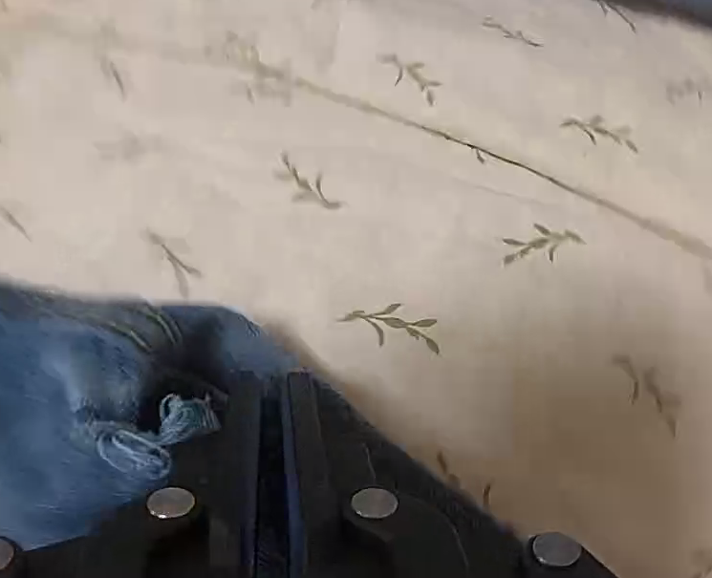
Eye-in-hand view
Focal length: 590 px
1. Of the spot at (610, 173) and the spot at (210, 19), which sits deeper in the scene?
Of the spot at (610, 173) and the spot at (210, 19), the one sitting further away is the spot at (210, 19).
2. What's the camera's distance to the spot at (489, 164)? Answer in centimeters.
The camera is separated from the spot at (489, 164) by 19.2 centimetres.
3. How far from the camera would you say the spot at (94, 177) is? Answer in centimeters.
In this image, the depth of the spot at (94, 177) is roughly 19.4 centimetres.
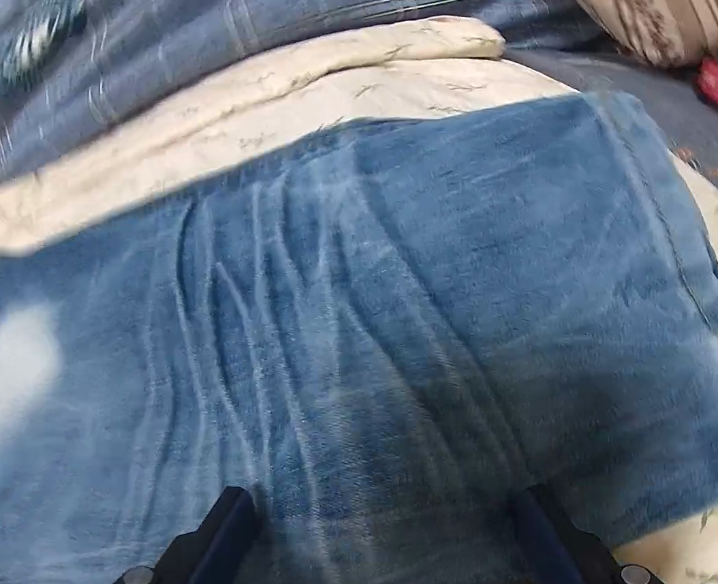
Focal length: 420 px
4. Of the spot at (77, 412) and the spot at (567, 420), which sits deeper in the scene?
Of the spot at (77, 412) and the spot at (567, 420), the one sitting further away is the spot at (77, 412).
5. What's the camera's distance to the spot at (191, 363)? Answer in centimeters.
The camera is separated from the spot at (191, 363) by 13.4 centimetres.
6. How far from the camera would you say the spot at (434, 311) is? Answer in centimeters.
In this image, the depth of the spot at (434, 311) is roughly 12.0 centimetres.
